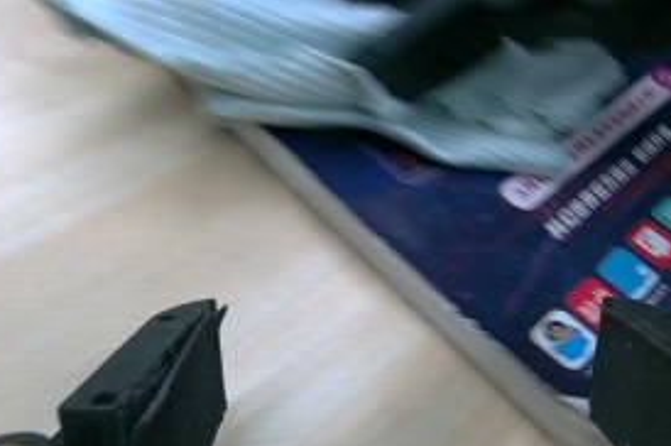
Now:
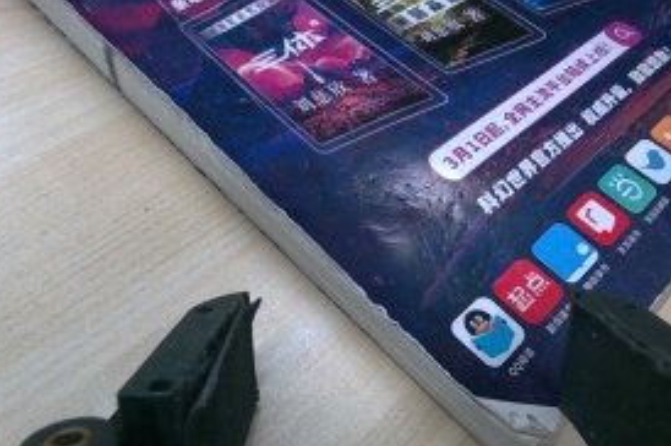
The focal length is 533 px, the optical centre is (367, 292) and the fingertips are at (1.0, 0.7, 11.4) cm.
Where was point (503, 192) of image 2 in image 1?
[568, 219]
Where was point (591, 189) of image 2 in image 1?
[646, 218]
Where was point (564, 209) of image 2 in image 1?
[623, 235]
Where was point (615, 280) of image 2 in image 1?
out of view
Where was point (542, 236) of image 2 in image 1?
[604, 258]
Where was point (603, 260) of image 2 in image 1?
[662, 281]
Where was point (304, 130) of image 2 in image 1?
[393, 164]
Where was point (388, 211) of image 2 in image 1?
[469, 235]
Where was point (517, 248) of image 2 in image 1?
[584, 268]
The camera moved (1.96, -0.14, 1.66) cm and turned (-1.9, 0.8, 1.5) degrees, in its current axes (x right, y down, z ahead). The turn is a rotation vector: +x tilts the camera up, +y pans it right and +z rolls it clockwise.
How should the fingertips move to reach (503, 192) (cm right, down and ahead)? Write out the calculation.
In image 1: (568, 219)
Lens distortion: small
With the camera's turn undone = (568, 219) rotated by (1.9, -0.8, -1.5) degrees = (558, 196)
Disparity in x = 558 - 503 = 55 px
Pixels from centre = 558 - 367 = 191 px
Depth = (focal length * move right - pixels from centre * move ahead) / disparity = (533 * 1.96 - 191 * 1.66) / 55 = (1044.68 - 317.06) / 55 = 727.62 / 55 = 13.2 cm
Right of the camera = (x - centre x) * depth / focal length = (503 - 367) * 13.2 / 533 = 3.4 cm
Down from the camera = (y - centre y) * depth / focal length = (192 - 292) * 13.2 / 533 = -2.5 cm
Offset = (right, down, depth) - fingertips = (3.4, -2.5, 13.2) - (1.0, 0.7, 11.4) = (2.4, -3.2, 1.8) cm
Would closing now pinch that exact spot? no
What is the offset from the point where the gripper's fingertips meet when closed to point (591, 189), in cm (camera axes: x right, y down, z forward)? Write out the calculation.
In image 1: (646, 218)
Lens distortion: small
With the camera's turn undone = (646, 218) rotated by (1.9, -0.8, -1.5) degrees = (636, 193)
Disparity in x = 636 - 591 = 45 px
Pixels from centre = 636 - 367 = 269 px
Depth = (focal length * move right - pixels from centre * move ahead) / disparity = (533 * 1.96 - 269 * 1.66) / 45 = (1044.68 - 446.54) / 45 = 598.14 / 45 = 13.3 cm
Right of the camera = (x - centre x) * depth / focal length = (591 - 367) * 13.3 / 533 = 5.6 cm
Down from the camera = (y - centre y) * depth / focal length = (189 - 292) * 13.3 / 533 = -2.6 cm
Offset = (right, down, depth) - fingertips = (5.6, -2.6, 13.3) - (1.0, 0.7, 11.4) = (4.6, -3.3, 1.9) cm
Would closing now pinch that exact spot? no
